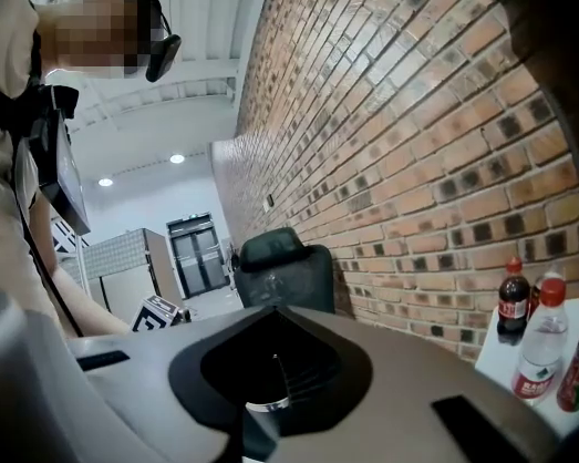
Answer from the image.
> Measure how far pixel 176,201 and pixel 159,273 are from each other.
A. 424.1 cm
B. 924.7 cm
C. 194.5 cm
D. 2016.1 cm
A
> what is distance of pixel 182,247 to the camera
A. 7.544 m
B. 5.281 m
B
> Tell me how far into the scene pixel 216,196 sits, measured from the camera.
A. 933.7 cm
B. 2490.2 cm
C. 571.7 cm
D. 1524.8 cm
C
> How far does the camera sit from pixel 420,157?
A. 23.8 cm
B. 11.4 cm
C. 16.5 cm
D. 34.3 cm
D
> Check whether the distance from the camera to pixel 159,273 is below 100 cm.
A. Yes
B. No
B
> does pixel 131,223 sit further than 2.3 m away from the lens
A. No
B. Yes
B
